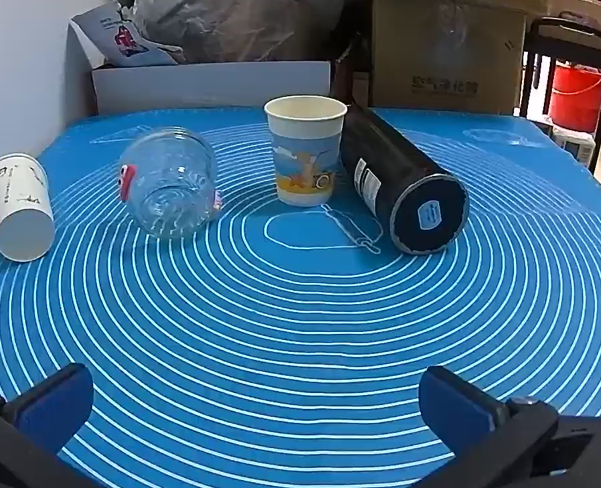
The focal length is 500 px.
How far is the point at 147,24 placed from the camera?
697 millimetres

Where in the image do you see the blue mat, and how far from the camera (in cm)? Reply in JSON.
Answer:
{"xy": [257, 336], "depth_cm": 30.0}

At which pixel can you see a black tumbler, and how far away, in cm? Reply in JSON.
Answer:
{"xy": [404, 180], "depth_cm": 35.1}

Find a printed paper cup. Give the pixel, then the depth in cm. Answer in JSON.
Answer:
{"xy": [305, 148], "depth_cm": 40.6}

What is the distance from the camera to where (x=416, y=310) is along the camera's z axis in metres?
0.32

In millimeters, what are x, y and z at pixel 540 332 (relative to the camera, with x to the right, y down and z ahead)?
(162, 58, 301)

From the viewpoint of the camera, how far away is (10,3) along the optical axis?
47.0cm

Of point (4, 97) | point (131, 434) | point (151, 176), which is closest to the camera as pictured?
point (131, 434)

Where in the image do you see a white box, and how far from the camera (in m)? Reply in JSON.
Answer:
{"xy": [211, 83], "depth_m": 0.677}

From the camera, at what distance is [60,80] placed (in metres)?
0.62

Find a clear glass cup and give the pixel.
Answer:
(169, 191)

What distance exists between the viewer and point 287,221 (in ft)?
1.36

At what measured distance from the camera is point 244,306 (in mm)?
323

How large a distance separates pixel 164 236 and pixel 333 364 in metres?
0.18

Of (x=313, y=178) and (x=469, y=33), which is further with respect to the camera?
(x=469, y=33)

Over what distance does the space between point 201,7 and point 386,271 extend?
541mm

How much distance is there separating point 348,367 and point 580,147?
2.482ft

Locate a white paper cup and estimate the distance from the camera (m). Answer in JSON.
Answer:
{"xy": [16, 206], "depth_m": 0.333}

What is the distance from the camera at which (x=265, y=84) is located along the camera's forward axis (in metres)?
0.68

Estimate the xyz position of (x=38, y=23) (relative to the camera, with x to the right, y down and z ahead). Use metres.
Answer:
(-0.339, -0.294, 0.541)

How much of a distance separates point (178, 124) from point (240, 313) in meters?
0.39

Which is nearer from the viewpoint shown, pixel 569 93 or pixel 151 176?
pixel 151 176

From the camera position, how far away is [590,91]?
1994mm
